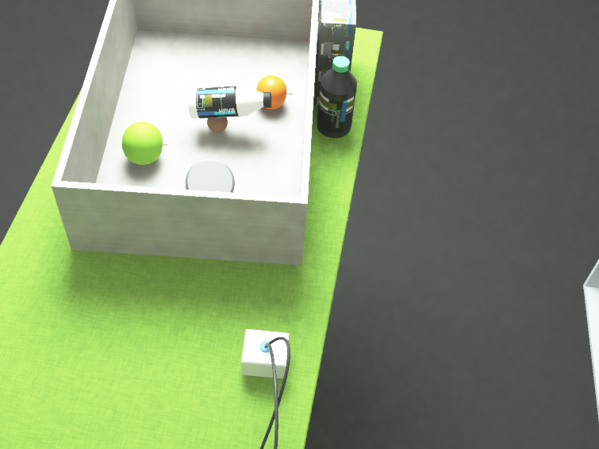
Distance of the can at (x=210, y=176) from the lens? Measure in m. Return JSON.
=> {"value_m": 1.36}
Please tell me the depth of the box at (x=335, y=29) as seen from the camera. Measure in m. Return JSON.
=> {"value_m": 1.46}
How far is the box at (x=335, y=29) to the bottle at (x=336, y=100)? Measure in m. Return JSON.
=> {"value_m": 0.13}
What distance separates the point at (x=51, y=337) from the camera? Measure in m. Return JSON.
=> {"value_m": 1.26}
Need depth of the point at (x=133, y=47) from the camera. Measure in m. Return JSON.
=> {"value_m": 1.68}
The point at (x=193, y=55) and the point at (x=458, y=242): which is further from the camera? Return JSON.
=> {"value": "point at (x=458, y=242)"}
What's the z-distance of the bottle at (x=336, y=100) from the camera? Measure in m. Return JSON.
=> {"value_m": 1.47}
